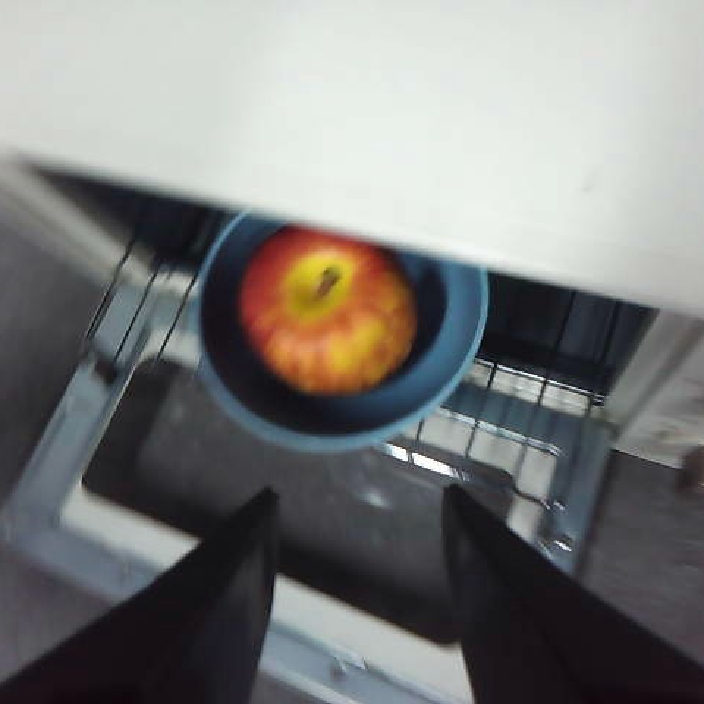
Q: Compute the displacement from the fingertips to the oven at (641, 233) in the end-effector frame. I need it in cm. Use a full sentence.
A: To bring the fingertips to the oven at (641, 233), the gripper must move 6.9 centimeters to the right, 4.0 centimeters up and 6.0 centimeters forward.
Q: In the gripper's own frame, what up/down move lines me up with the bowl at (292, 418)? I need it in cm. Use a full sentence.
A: The up/down offset of the bowl at (292, 418) from the tool axis, in gripper coordinates, is 4.7 centimeters down.
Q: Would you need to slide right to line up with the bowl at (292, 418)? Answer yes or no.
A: No
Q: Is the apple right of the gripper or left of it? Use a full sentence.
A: Aligning the TCP with the apple requires a shift to the left.
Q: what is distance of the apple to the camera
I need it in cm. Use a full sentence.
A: Along the camera's viewing axis, the apple is 24.5 centimeters out.
